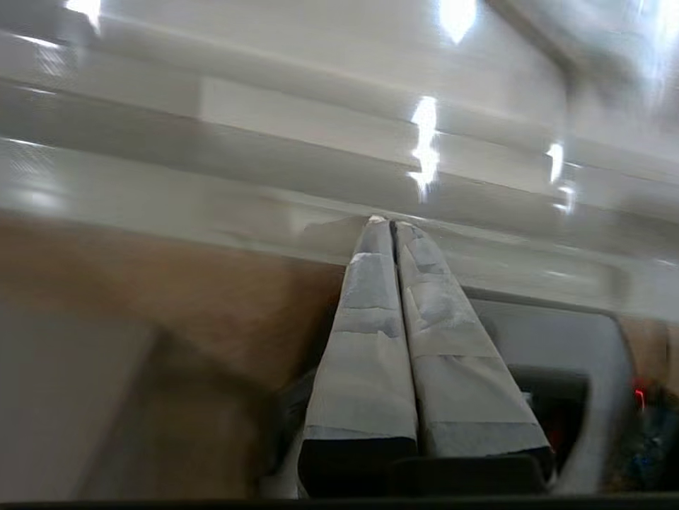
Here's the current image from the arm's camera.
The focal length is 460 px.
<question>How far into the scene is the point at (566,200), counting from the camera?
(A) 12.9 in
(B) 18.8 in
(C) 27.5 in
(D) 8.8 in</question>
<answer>A</answer>
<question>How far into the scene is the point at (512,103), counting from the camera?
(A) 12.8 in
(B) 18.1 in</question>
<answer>A</answer>
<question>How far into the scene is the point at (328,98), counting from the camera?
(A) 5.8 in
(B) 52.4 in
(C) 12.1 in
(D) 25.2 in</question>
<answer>C</answer>
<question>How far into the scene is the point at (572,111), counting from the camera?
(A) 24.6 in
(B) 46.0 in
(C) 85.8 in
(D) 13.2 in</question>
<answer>D</answer>
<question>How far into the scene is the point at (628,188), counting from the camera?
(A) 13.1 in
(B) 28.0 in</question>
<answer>A</answer>
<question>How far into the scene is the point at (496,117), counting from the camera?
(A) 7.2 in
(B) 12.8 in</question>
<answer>B</answer>
